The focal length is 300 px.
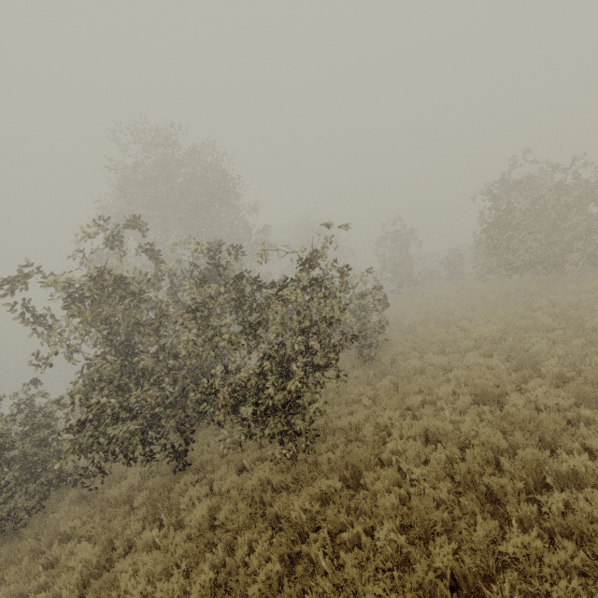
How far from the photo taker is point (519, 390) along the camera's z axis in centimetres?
797

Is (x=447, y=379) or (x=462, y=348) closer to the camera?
(x=447, y=379)

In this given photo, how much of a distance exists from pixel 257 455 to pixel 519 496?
616 centimetres

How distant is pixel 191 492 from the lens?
7.18 m

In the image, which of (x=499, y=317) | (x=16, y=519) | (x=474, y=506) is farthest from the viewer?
(x=499, y=317)

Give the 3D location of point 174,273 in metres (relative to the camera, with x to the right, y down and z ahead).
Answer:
(-4.20, -0.86, 10.06)

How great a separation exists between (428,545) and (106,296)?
8.52 m

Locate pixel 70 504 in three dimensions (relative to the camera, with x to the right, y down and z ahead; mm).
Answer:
(-7062, 6340, 9242)

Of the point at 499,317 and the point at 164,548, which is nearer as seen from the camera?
the point at 164,548

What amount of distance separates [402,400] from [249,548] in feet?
18.5

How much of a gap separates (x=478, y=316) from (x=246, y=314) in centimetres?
1219

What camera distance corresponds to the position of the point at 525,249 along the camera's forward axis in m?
16.3

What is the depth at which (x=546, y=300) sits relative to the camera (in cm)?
1248

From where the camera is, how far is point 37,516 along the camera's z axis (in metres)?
8.81

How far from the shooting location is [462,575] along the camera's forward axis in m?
3.91

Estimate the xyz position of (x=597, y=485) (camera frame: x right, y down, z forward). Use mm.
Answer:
(4723, 2949, 4730)

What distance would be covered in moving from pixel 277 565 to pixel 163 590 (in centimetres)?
204

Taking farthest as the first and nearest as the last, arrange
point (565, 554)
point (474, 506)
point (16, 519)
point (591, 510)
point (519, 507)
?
point (16, 519), point (474, 506), point (519, 507), point (591, 510), point (565, 554)

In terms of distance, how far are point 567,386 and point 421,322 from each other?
10021mm

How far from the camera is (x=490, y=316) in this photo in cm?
1401

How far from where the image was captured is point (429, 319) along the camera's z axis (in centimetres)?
1602

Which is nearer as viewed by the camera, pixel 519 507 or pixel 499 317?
pixel 519 507
